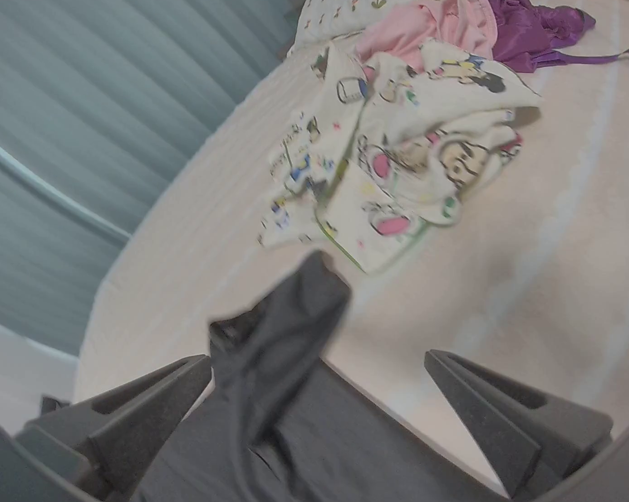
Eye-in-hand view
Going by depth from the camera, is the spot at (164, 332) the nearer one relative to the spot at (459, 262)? No
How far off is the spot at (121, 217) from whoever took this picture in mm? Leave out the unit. 1173
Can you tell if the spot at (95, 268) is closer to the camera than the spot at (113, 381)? No
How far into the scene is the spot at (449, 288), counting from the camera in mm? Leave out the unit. 144
